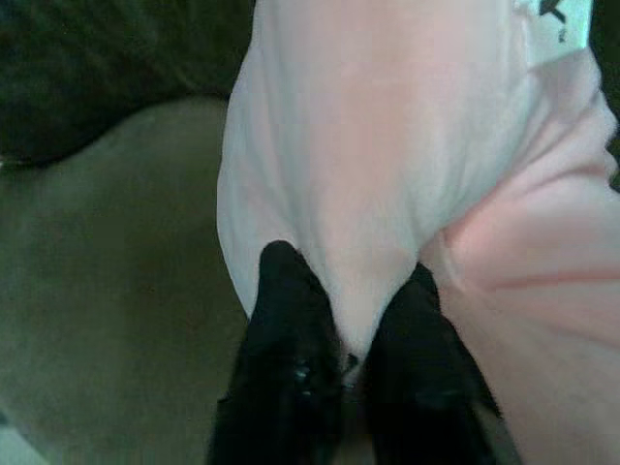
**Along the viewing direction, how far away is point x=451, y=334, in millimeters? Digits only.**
61

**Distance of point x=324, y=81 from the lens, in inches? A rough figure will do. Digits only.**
3

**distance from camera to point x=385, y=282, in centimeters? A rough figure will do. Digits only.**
6

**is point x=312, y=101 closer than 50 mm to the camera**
no

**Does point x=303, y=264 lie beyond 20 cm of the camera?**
no

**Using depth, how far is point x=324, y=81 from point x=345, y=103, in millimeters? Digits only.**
7

